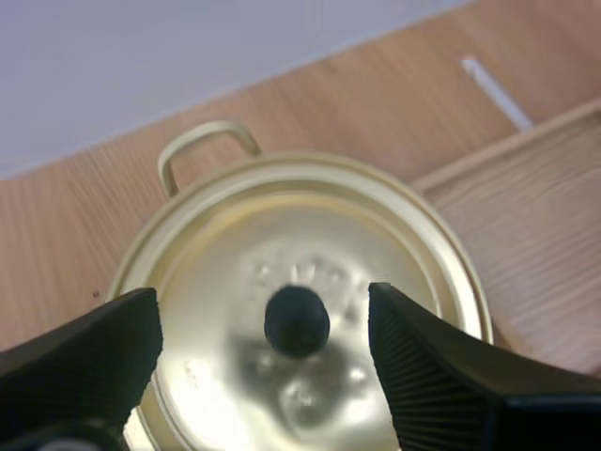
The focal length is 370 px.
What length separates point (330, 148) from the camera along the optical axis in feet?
1.01

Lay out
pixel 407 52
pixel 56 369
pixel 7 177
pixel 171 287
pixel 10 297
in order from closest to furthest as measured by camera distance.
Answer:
pixel 56 369 → pixel 171 287 → pixel 10 297 → pixel 7 177 → pixel 407 52

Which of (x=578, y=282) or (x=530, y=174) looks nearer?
(x=578, y=282)

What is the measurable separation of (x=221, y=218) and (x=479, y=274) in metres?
0.18

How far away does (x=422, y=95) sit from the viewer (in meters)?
0.33

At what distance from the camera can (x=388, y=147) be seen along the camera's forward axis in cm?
30.7

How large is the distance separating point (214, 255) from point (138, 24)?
0.16 meters

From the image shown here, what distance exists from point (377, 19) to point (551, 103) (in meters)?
0.18

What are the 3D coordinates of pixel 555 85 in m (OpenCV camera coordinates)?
(0.230, -0.129, 0.335)

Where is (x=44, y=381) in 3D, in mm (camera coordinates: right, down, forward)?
(-50, 30, 69)

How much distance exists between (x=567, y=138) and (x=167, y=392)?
13.72 inches

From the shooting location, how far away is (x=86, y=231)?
0.27m

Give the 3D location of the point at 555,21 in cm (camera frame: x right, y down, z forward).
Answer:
(25.6, -21.0, 37.3)

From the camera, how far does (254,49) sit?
0.30m

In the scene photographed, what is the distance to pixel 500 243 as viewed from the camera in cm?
26.3

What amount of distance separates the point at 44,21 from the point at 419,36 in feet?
1.02

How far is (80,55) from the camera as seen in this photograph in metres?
0.23

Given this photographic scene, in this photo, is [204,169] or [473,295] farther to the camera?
[204,169]

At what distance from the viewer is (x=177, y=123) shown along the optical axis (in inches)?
12.28

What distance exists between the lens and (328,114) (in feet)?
1.06

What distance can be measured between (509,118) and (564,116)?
0.05 m

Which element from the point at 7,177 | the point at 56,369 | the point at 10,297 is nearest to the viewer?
the point at 56,369

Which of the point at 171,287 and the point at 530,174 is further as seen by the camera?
the point at 530,174
